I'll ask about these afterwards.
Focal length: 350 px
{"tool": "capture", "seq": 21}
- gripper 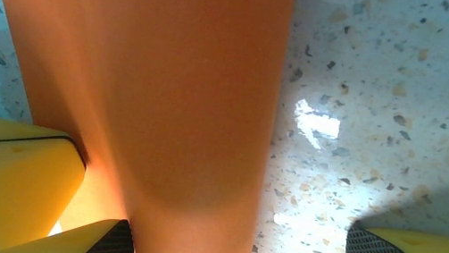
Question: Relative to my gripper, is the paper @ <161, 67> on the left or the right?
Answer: Should be left.

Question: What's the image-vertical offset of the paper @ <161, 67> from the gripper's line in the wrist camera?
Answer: Shift 4.7 centimeters up to line up.

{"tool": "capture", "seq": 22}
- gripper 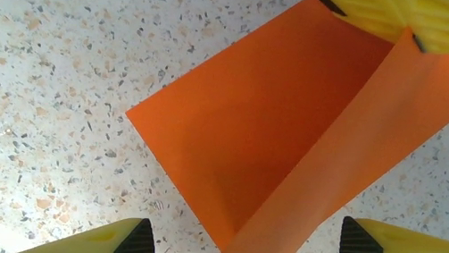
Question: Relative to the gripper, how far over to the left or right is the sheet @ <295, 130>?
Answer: Should be 2.4 centimeters to the right.

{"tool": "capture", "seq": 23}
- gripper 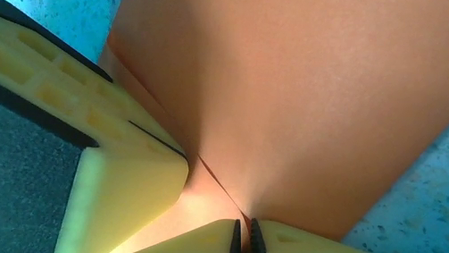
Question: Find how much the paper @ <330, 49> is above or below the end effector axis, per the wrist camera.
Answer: 4.9 centimeters up in the wrist view.

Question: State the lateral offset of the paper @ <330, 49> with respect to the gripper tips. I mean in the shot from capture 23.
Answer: 1.9 centimeters to the right, approximately.

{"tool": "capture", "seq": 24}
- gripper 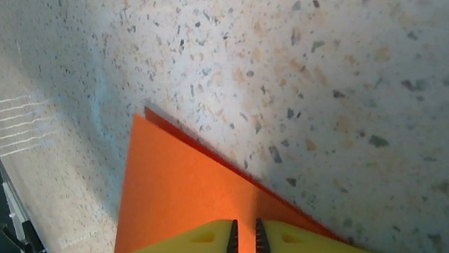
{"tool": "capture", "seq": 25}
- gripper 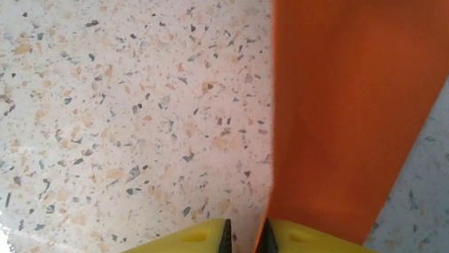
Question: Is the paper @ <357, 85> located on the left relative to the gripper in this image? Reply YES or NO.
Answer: NO

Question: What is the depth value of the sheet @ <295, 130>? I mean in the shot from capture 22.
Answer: Approximately 16.8 centimeters.

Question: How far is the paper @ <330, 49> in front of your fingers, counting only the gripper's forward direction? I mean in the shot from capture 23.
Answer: The paper @ <330, 49> is 0.8 centimeters ahead.

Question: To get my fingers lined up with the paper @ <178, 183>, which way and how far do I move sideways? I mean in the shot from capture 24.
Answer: Roughly 2.5 centimeters to the left.

